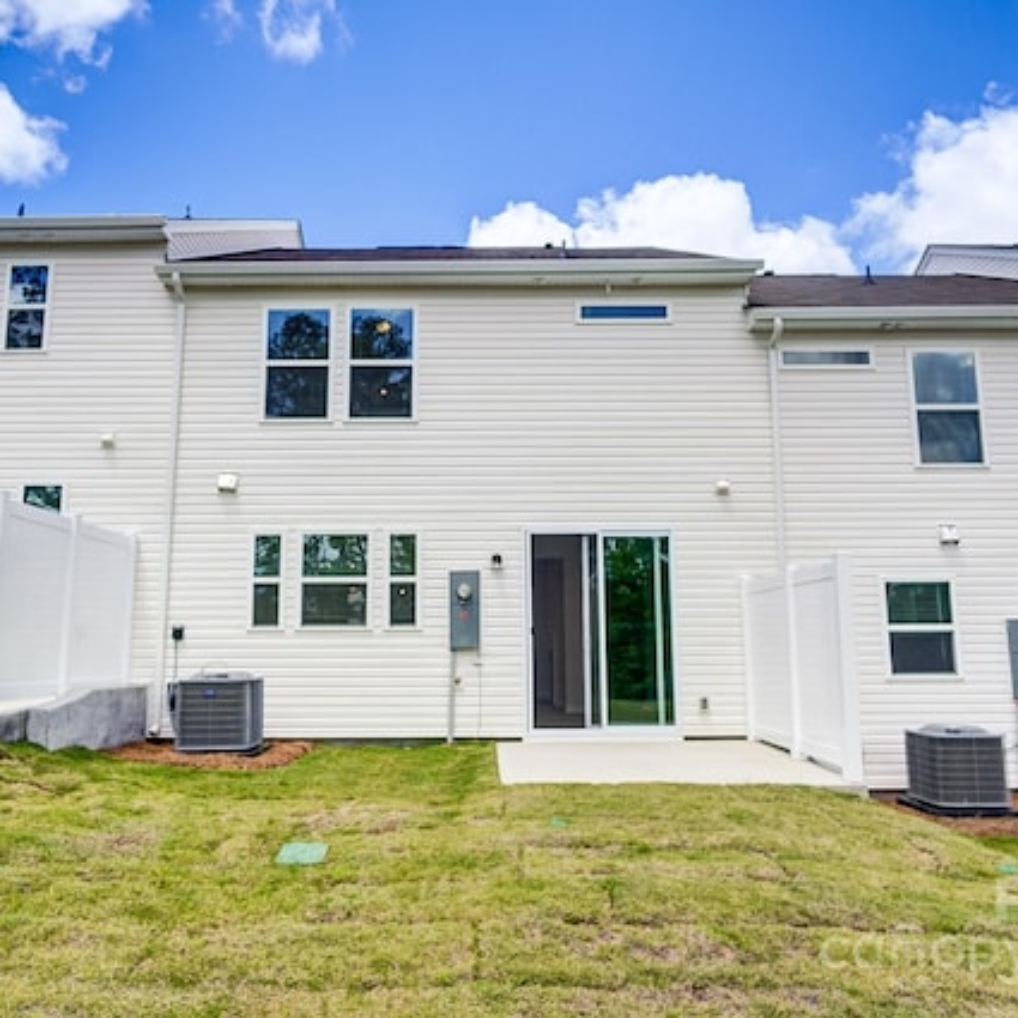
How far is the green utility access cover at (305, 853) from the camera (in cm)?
408.2
